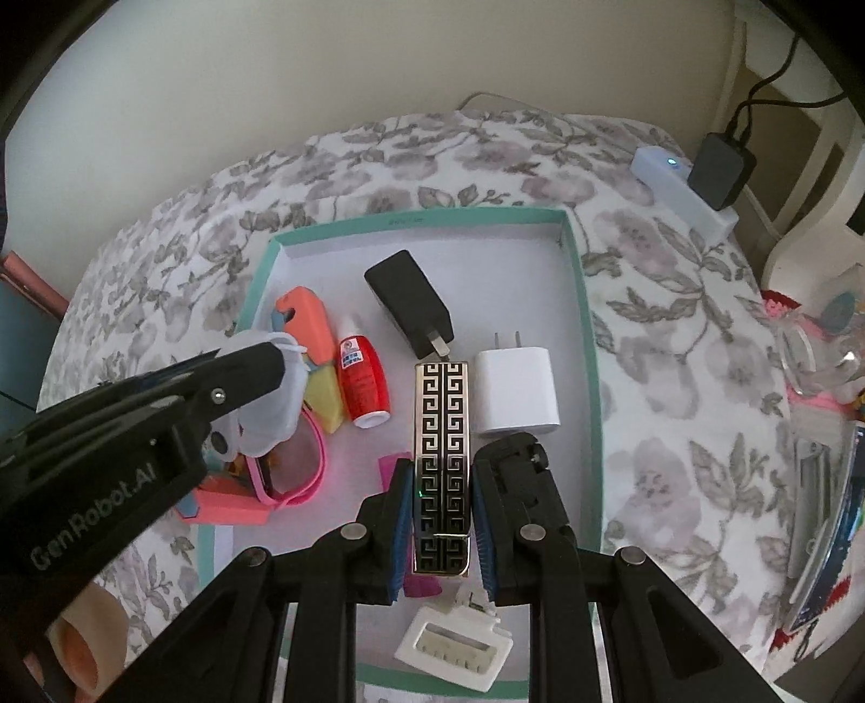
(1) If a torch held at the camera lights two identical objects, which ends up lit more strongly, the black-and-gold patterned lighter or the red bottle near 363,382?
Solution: The black-and-gold patterned lighter.
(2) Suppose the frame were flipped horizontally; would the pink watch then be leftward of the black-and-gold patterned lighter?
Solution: No.
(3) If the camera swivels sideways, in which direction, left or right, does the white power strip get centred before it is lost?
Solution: Right.
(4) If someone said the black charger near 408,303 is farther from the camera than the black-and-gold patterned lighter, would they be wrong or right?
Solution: Right.
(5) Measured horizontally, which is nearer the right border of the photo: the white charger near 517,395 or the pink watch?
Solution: The white charger.
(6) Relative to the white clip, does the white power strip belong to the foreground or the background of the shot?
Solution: The background.
